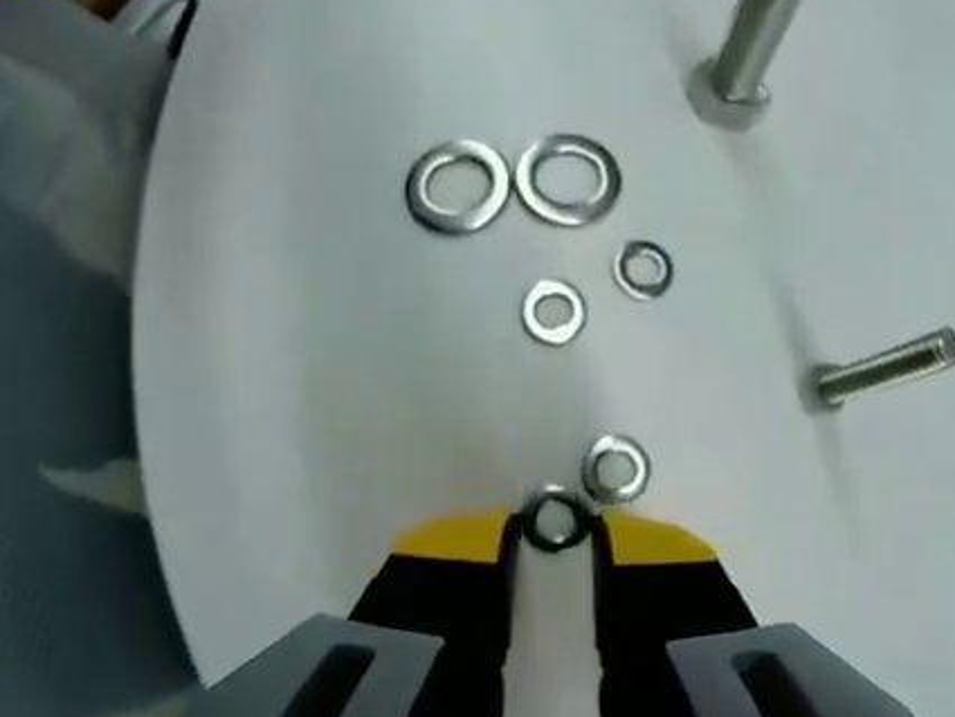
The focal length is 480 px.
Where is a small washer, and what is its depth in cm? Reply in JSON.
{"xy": [553, 336], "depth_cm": 13.6}
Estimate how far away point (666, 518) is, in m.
0.120
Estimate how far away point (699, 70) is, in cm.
16.2
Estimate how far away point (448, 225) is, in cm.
14.6
